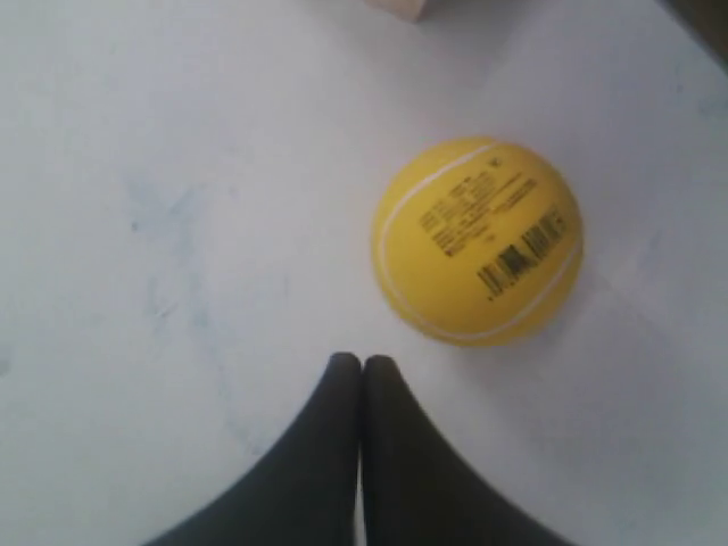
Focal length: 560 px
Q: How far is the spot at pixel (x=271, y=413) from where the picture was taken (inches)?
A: Approx. 7.2in
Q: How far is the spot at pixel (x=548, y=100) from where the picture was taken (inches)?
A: Approx. 7.7in
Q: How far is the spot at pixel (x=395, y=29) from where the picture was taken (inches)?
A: Approx. 7.5in
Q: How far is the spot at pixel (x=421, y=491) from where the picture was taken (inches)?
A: Approx. 2.8in
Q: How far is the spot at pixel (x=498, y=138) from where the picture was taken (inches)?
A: Approx. 7.6in
